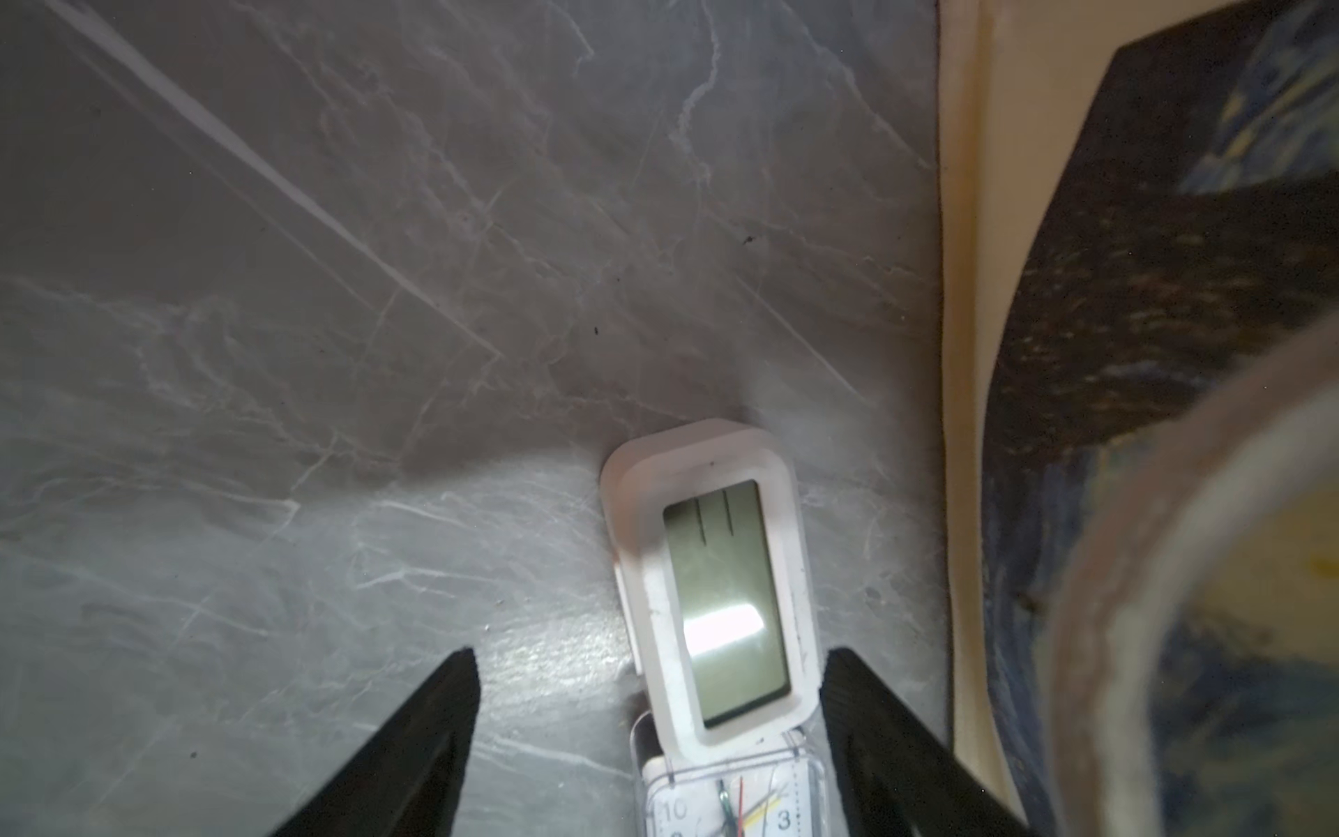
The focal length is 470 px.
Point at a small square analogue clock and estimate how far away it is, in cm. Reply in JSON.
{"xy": [731, 804], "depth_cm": 14.7}
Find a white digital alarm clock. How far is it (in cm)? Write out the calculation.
Pixel: (724, 593)
Edge pixels: (623, 607), (807, 574)
Span in pixels = √((807 - 623)² + (607 - 574)²) = 187 px
Real span ≈ 5.3 cm
Distance = focal length × real span / span in pixels = 470 × 5.3 / 187 = 13.3 cm
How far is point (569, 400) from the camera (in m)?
0.15
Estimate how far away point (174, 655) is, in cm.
13.0
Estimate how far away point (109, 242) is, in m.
0.12
